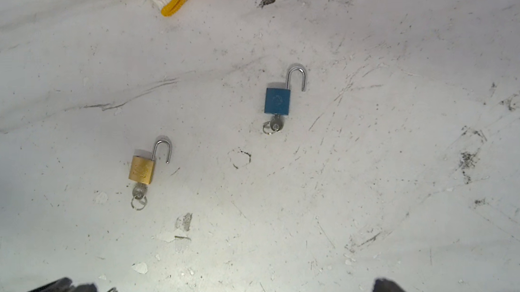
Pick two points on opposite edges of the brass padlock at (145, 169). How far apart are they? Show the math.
Physical size: about 6.6 cm
Endpoints: (132, 193), (162, 138)
Size in pixels = sqrt((162 - 132)^2 + (193 - 138)^2) = 63 px
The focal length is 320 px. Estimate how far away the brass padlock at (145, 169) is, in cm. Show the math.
Distance = focal length * physical size / size in pixels = 320 * 6.6 / 63 = 33.5 cm
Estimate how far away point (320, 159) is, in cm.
31.9
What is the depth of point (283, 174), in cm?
32.4
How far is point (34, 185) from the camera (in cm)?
37.5
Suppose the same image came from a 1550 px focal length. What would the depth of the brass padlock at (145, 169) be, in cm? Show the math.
Distance = focal length * physical size / size in pixels = 1550 * 6.6 / 63 = 162.4 cm
